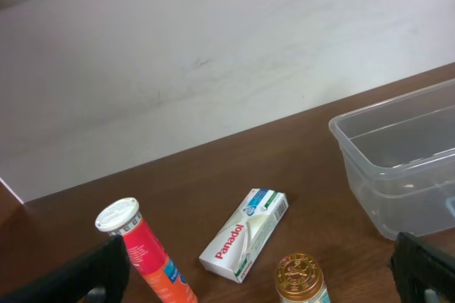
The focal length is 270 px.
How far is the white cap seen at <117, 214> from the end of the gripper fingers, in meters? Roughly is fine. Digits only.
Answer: 0.15
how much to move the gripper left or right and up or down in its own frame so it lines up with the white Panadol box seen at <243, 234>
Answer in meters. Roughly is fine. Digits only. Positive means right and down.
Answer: (-0.02, 0.14)
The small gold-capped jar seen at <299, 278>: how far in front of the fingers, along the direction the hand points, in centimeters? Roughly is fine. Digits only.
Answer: 8
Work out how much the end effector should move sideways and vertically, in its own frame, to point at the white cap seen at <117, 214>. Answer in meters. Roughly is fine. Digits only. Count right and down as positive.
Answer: (-0.11, 0.06)
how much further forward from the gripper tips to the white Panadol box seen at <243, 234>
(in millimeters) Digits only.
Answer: 163
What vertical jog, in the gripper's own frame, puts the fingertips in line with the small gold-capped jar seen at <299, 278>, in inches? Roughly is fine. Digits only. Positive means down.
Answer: 4
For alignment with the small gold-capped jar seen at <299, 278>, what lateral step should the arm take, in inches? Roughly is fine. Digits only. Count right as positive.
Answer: 1
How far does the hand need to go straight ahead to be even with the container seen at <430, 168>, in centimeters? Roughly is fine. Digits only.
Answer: 12
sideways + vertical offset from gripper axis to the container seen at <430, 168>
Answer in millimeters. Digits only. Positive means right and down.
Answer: (138, 38)
